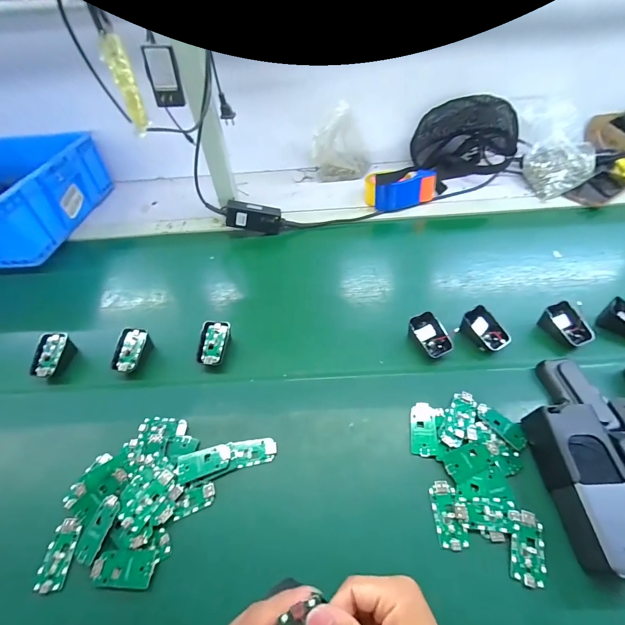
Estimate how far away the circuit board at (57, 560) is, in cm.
35.6
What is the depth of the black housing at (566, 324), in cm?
49.8
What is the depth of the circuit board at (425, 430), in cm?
41.8
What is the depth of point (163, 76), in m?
0.530
